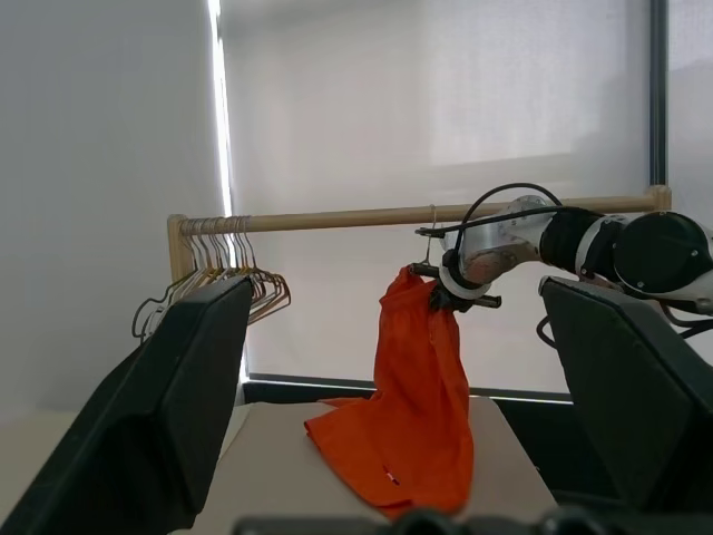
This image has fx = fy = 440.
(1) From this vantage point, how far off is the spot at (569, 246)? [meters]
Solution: About 0.389 meters.
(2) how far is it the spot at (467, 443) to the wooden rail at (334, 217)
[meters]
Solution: About 0.401 meters.
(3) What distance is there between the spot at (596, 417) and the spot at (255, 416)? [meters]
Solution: About 0.688 meters.
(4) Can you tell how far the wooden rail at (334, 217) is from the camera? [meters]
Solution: About 0.736 meters.
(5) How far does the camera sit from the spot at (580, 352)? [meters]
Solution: About 0.089 meters.
